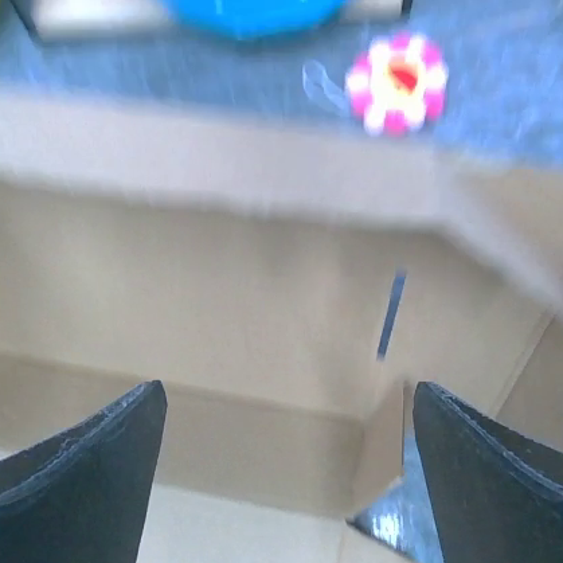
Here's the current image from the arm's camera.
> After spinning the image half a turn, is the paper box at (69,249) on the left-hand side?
no
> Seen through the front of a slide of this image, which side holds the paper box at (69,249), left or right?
left
